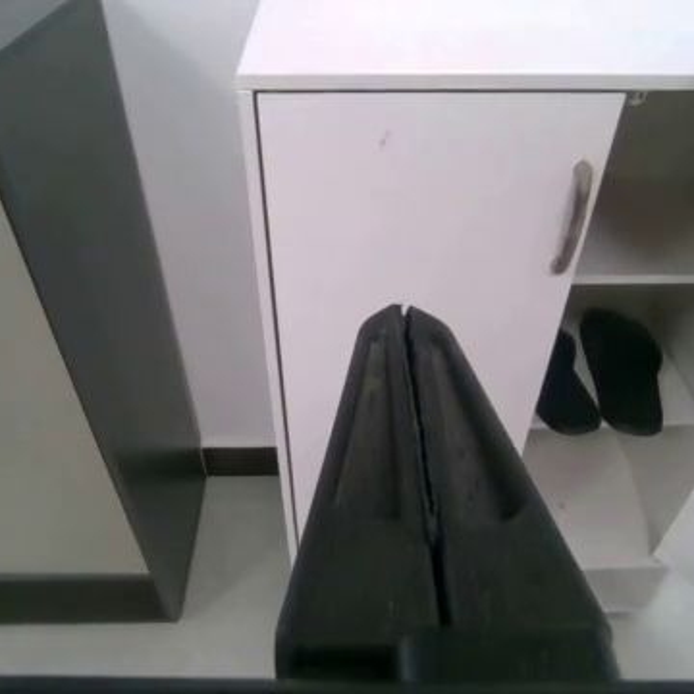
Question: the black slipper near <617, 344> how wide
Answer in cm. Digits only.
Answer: 7.9

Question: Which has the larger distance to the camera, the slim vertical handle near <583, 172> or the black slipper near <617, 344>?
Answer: black slipper

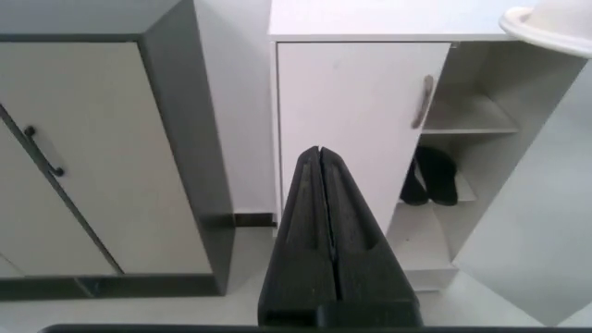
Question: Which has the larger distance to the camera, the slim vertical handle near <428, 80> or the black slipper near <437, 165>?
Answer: black slipper

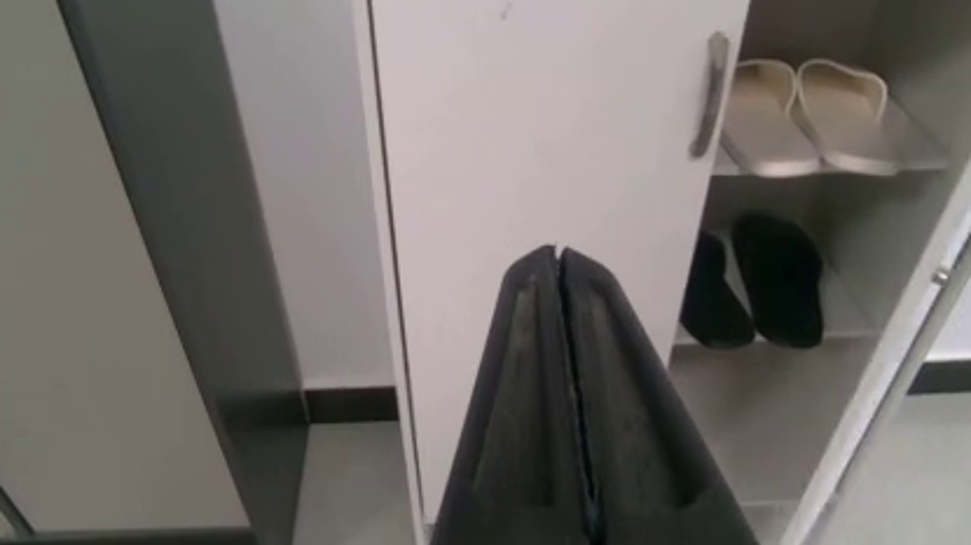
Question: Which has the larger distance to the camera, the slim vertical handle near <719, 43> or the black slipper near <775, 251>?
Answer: black slipper

